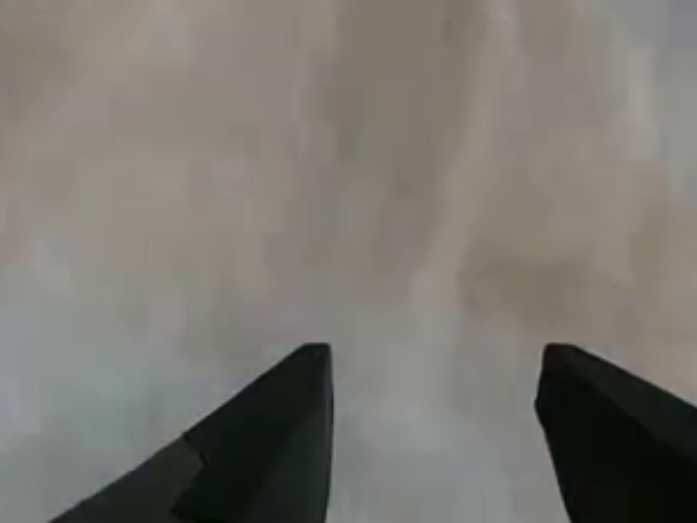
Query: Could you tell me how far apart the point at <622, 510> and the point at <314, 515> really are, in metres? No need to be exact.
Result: 0.04m.
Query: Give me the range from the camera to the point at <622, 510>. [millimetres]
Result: 79mm.
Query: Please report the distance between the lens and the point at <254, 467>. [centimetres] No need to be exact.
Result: 7cm.
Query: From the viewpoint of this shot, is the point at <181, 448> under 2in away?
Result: No.
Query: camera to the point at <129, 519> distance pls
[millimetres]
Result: 59mm.
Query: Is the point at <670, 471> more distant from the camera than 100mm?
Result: No.
